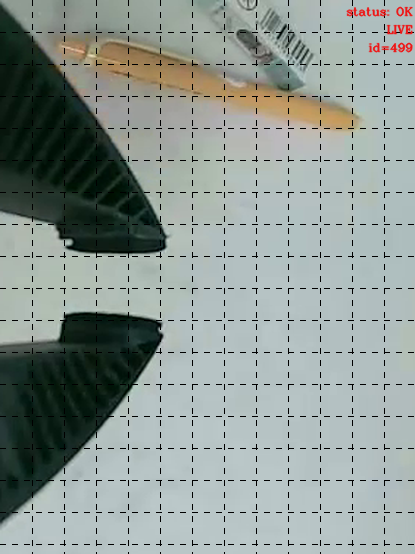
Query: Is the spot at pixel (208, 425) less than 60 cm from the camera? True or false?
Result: true
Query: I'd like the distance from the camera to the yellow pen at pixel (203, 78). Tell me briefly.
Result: Close to 27.6 cm.
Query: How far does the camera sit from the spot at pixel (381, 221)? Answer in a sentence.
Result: The depth is 33.3 cm.
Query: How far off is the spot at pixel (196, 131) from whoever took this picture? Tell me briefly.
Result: Looks like 28.1 cm.
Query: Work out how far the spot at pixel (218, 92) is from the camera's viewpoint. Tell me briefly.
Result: Roughly 28.0 cm from the viewpoint.
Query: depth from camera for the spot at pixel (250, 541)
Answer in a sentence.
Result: Its depth is about 29.8 cm.
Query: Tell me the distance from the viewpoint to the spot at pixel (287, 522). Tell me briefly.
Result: 30.8 cm or so.
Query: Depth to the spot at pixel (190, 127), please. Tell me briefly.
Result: About 27.9 cm from the camera.
